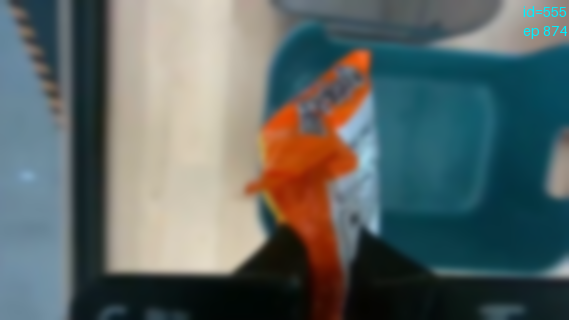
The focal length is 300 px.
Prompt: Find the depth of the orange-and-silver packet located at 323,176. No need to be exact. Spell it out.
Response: Seven centimetres.

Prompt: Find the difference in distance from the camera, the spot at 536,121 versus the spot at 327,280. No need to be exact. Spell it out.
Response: Sixteen centimetres.

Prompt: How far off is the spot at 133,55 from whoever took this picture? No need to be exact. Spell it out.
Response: Twenty-five centimetres.

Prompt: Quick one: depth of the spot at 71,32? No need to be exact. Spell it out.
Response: Twenty-five centimetres.

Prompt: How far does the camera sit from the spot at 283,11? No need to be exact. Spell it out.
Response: Twenty-four centimetres.

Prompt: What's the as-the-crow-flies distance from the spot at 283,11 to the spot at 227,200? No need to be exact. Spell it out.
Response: Seventeen centimetres.

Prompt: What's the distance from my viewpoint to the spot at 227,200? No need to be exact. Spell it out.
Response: Twenty-six centimetres.

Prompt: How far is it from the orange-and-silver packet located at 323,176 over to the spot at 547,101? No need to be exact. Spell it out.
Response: Twenty-four centimetres.

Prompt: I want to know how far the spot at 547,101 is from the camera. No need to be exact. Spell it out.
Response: Twenty-two centimetres.

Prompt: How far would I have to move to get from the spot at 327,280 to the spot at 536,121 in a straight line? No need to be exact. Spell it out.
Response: Twenty-five centimetres.

